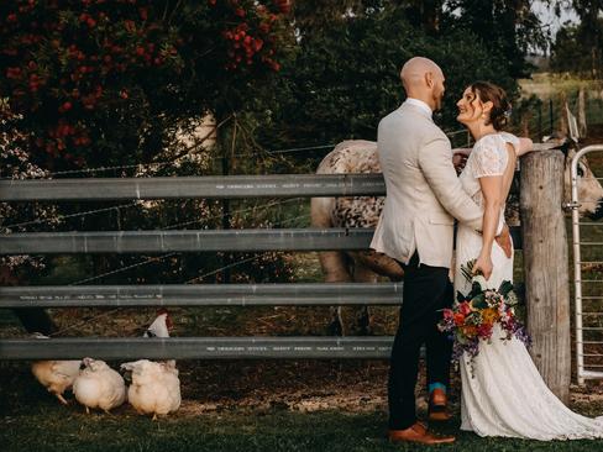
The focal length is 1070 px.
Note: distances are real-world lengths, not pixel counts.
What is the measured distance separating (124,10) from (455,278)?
4.49 metres

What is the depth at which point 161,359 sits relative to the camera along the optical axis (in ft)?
22.3

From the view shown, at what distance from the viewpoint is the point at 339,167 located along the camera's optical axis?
30.7 feet

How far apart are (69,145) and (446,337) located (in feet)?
13.9

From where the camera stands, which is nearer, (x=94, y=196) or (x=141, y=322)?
(x=94, y=196)

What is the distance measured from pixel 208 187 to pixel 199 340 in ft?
3.14

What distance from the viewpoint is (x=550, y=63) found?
3519 cm

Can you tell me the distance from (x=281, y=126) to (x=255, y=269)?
10082 mm

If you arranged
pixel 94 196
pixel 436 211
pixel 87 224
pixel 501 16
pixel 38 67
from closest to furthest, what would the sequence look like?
pixel 436 211, pixel 94 196, pixel 38 67, pixel 87 224, pixel 501 16

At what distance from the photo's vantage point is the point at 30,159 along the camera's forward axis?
9217 mm

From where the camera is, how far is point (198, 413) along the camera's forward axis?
6.81 meters

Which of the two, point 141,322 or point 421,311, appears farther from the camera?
point 141,322

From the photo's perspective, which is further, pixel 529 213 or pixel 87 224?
pixel 87 224

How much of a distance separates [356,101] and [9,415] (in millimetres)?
14752

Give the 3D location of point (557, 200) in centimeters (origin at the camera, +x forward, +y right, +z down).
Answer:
(627, 152, -15)

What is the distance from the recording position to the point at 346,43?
21.0 m

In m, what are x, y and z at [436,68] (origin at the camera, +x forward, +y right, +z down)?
(5.74, 0.73, -0.85)

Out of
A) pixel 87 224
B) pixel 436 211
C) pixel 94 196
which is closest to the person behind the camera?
pixel 436 211

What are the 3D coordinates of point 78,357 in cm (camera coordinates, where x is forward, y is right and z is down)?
(678, -140, 83)

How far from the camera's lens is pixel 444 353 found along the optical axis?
20.3 feet

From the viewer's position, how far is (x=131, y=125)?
976 centimetres

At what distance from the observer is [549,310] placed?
6.30m

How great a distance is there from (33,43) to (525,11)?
71.2 ft
